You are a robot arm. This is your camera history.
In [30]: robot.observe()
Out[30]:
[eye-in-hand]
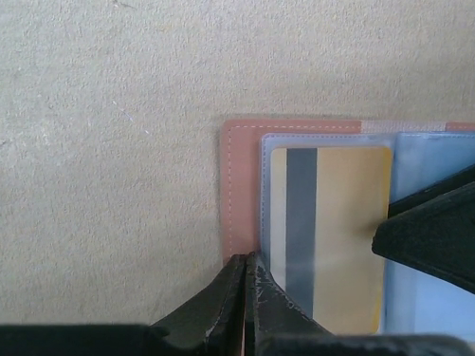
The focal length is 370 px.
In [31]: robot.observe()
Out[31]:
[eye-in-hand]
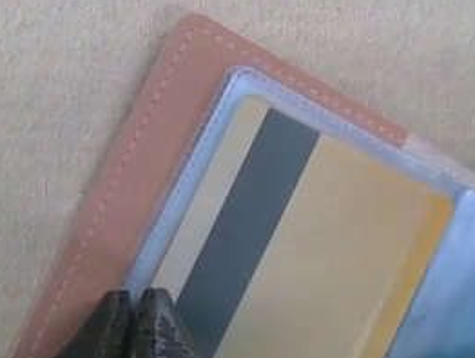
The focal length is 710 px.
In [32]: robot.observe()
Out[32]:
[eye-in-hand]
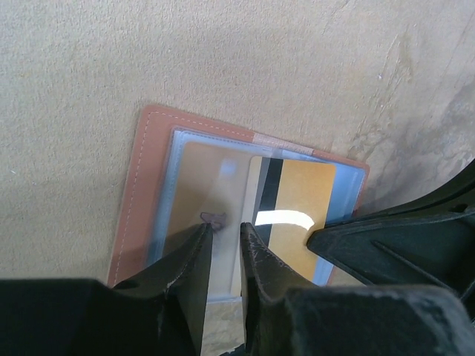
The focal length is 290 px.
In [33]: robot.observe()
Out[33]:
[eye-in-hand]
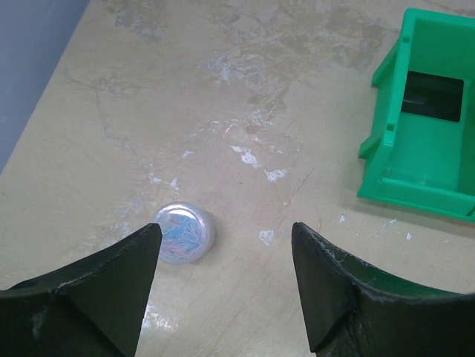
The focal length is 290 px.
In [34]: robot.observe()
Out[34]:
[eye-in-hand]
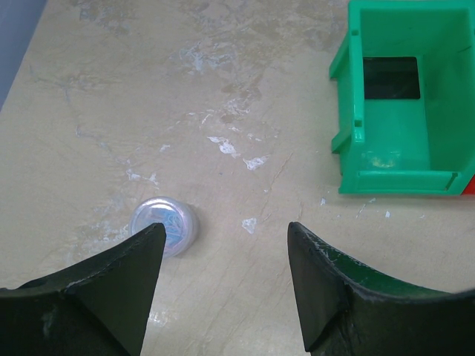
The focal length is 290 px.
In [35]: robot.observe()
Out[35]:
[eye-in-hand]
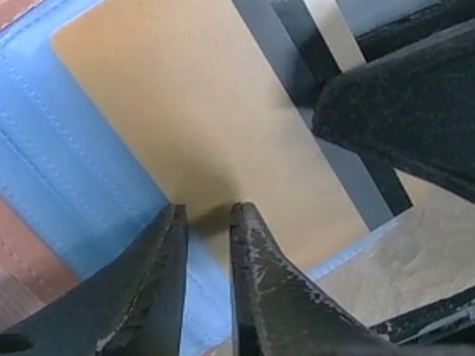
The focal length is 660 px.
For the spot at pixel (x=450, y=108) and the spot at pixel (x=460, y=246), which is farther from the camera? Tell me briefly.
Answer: the spot at pixel (x=460, y=246)
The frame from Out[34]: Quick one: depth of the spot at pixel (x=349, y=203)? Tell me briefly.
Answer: Roughly 0.318 m from the viewpoint.
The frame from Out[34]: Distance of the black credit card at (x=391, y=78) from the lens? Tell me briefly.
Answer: Around 0.337 m.
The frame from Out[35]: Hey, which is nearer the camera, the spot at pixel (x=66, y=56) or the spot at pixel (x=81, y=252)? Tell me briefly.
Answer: The spot at pixel (x=66, y=56) is in front.
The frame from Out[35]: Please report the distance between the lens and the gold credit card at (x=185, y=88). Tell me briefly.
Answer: I'd estimate 0.138 m.
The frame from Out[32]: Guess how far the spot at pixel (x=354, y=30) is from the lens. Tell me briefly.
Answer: 0.171 m.
